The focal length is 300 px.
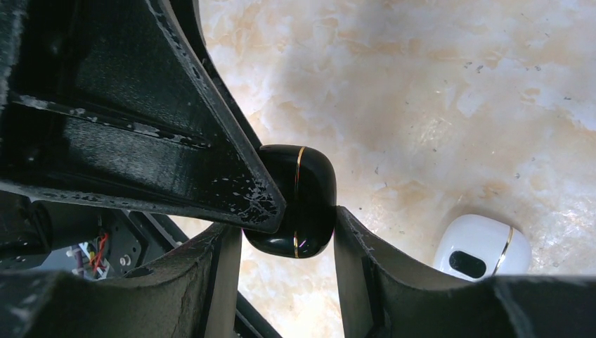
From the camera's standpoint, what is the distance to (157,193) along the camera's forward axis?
0.311 ft

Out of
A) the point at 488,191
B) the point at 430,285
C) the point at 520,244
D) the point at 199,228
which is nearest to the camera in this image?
the point at 430,285

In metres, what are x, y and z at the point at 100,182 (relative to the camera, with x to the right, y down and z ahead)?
(-0.058, 0.003, 0.088)

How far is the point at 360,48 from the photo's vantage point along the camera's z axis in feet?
0.70

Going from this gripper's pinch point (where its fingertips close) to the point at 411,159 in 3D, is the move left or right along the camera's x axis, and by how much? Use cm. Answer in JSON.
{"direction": "right", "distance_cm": 8.1}

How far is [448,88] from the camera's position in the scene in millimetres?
190

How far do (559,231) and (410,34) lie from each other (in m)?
0.15

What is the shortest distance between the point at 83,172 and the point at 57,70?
0.03 meters

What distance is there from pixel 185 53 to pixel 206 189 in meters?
0.04

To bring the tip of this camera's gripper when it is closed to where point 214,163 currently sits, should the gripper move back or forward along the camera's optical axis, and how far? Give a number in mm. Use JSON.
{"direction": "back", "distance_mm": 52}

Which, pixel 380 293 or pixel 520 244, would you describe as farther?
pixel 520 244

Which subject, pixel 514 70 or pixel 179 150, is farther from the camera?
pixel 514 70

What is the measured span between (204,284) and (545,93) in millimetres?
199

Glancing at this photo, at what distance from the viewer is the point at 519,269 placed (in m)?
0.16

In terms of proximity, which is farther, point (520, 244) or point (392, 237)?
point (392, 237)

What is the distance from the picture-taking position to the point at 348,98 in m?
0.22

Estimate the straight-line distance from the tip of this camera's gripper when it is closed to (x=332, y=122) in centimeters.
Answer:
10.4

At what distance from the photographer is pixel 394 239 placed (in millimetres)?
217

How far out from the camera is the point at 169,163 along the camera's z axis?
0.09 meters

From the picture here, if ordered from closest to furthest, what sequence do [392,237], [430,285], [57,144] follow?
1. [430,285]
2. [57,144]
3. [392,237]

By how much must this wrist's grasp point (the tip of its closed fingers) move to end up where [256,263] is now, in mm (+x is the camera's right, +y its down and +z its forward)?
(-35, 66, 135)

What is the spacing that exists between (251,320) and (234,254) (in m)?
0.22

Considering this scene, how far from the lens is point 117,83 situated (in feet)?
0.28

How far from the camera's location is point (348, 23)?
21.7 cm

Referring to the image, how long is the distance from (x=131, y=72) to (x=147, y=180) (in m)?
0.03

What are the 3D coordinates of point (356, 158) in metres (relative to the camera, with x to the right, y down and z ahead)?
(0.043, -0.010, 0.225)

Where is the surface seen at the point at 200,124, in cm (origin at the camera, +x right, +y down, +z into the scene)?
(-3.0, -1.4, 9.3)
